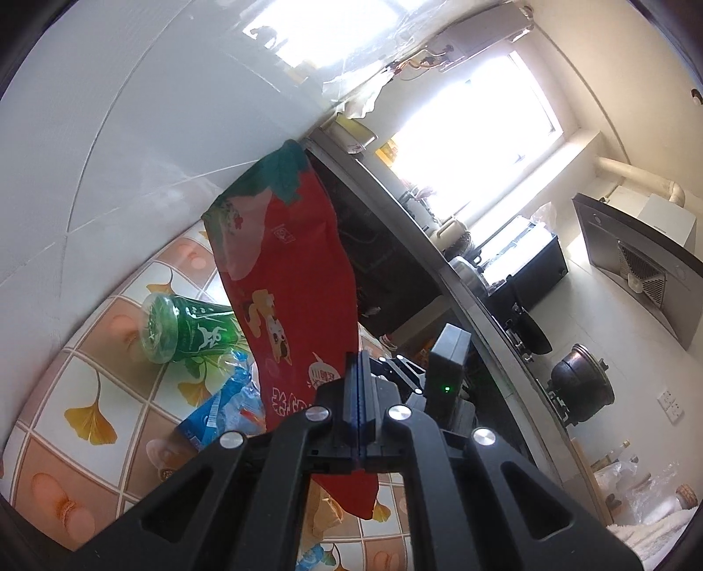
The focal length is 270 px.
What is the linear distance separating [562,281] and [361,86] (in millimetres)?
1518

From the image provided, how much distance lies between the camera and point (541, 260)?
120.1 centimetres

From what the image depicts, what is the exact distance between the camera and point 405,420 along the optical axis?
7.3 cm

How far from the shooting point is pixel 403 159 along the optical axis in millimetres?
1628

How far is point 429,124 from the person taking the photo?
4.947 ft

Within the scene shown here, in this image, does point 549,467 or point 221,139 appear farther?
point 549,467

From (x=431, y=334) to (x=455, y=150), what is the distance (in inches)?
51.75

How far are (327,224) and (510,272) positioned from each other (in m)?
1.488

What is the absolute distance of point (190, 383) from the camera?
0.828 feet

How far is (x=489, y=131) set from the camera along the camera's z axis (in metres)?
1.539

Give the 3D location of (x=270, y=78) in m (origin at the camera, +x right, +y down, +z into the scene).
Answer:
(-0.098, -0.263, 0.238)

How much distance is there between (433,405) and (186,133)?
32.7 centimetres

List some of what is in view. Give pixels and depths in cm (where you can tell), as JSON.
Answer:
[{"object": "tabletop", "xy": [88, 387]}, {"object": "red snack bag", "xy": [290, 281], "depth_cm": 13.3}]

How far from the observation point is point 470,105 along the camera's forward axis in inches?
56.15

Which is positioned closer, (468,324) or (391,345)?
(468,324)

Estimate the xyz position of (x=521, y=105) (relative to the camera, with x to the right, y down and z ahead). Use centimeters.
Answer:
(132.1, -148.6, 139.4)

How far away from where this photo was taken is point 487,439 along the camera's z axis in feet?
0.203

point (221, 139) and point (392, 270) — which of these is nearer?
point (221, 139)
